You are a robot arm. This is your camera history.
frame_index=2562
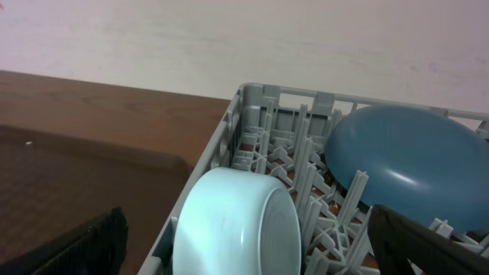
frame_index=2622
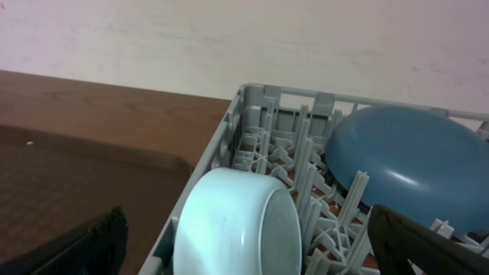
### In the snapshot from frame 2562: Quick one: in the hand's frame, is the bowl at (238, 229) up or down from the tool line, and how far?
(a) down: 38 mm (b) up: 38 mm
a

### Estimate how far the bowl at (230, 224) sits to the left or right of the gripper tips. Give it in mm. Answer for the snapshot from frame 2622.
left: 7 mm

